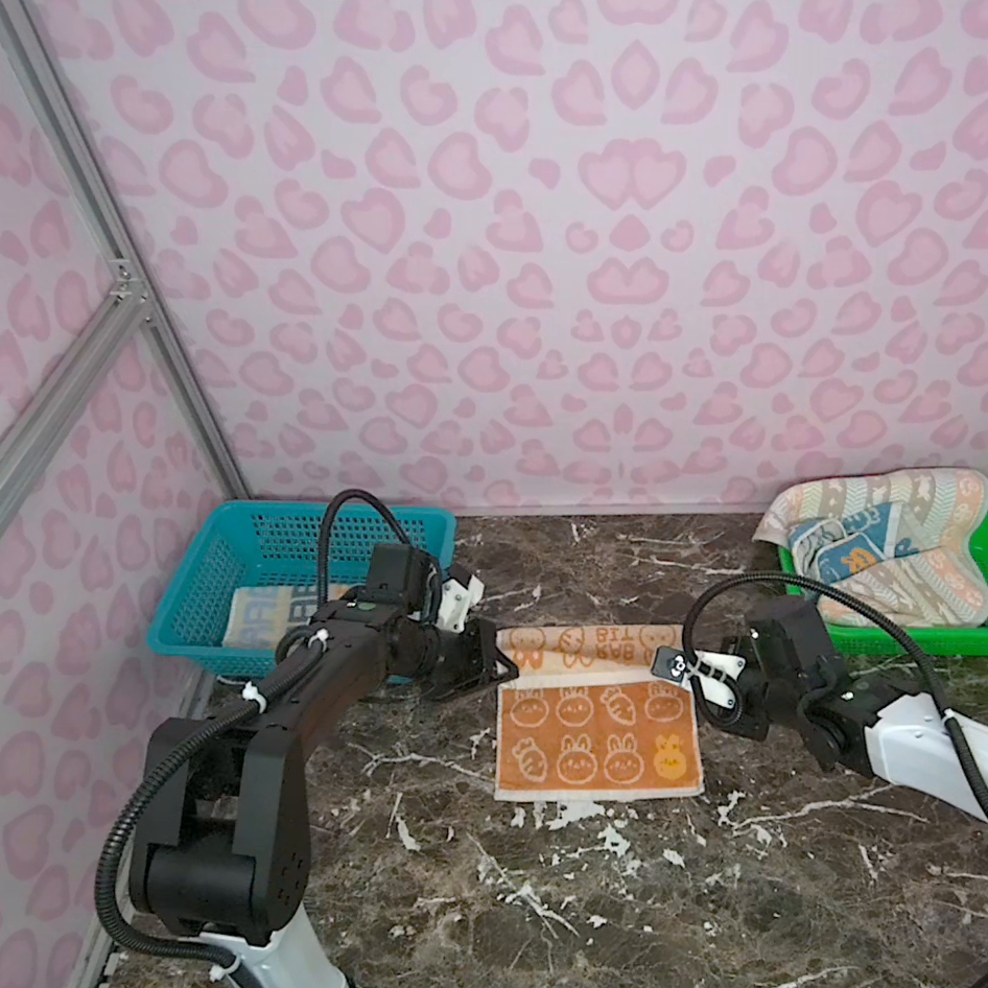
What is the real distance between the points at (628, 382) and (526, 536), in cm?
28.1
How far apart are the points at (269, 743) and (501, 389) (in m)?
0.719
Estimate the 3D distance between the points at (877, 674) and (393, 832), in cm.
56.8
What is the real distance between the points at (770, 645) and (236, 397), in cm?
82.8
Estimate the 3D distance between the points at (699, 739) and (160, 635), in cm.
67.9
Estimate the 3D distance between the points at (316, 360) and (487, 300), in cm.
25.4
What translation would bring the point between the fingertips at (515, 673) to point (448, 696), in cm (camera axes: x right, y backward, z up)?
-6.7, 6.8, -1.7
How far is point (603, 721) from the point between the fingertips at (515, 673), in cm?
14.9
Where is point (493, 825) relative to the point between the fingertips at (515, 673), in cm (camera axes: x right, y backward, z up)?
-2.5, 0.6, -17.7
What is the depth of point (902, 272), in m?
0.979
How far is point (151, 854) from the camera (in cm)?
48.7
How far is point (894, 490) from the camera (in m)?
1.117
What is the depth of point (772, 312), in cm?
102.0
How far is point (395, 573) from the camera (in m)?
0.762
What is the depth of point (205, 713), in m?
1.023
